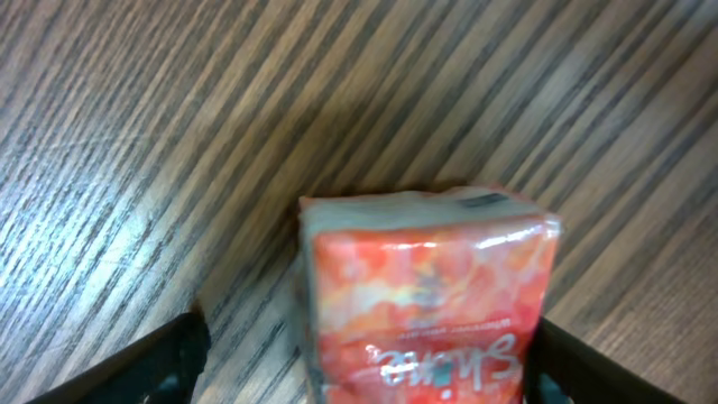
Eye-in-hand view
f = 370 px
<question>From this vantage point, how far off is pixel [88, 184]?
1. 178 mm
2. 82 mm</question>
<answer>2</answer>
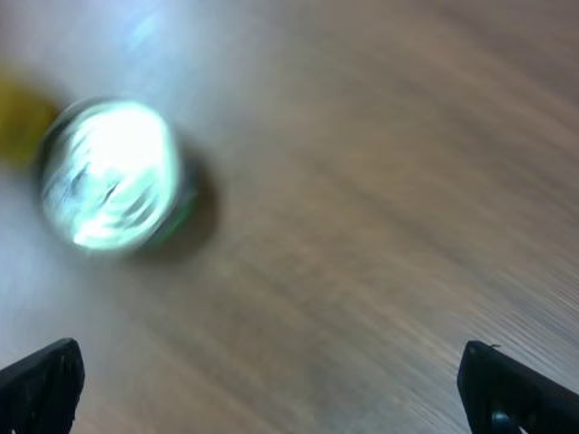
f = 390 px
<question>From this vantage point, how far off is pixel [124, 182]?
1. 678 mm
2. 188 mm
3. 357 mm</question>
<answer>2</answer>
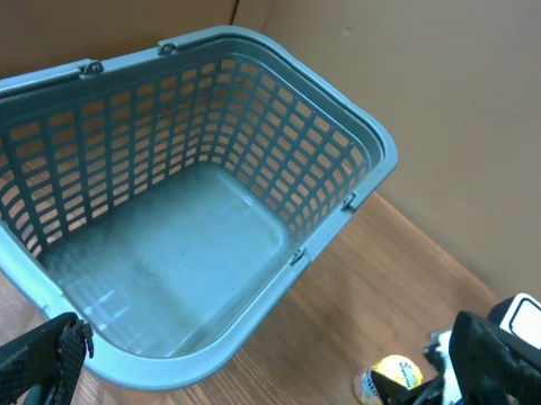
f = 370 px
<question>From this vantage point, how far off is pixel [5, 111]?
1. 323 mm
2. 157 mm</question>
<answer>1</answer>
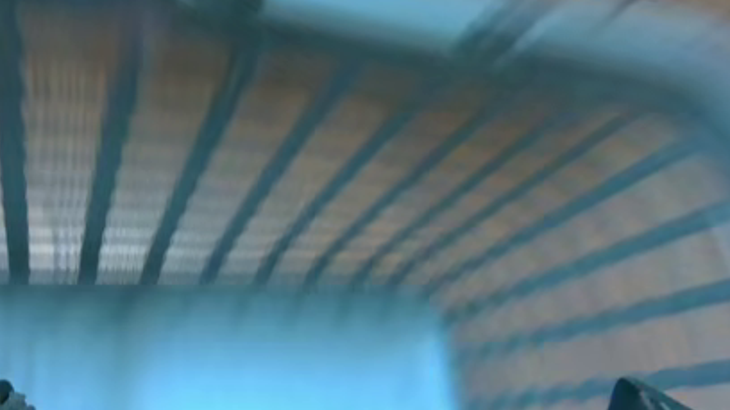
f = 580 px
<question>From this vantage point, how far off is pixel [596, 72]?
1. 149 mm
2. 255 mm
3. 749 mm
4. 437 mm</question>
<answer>2</answer>
